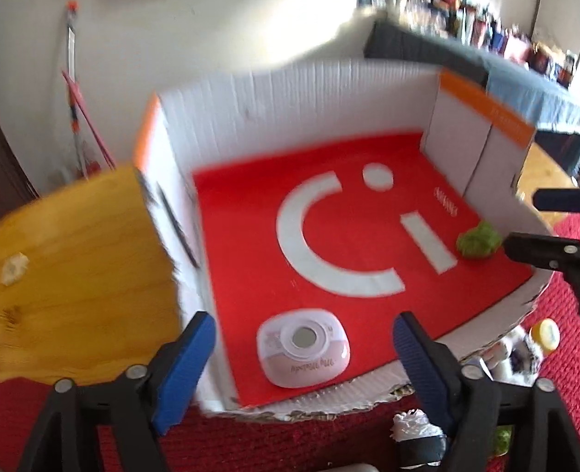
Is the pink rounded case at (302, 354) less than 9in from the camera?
yes
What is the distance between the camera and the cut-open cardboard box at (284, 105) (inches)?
I'd estimate 9.2in.
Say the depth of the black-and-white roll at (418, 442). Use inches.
Somewhere near 4.5in.
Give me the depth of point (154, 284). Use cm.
21.3cm, roughly.
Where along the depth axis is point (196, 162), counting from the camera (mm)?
Point (196, 162) sits about 241mm away.
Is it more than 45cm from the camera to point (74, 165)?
yes
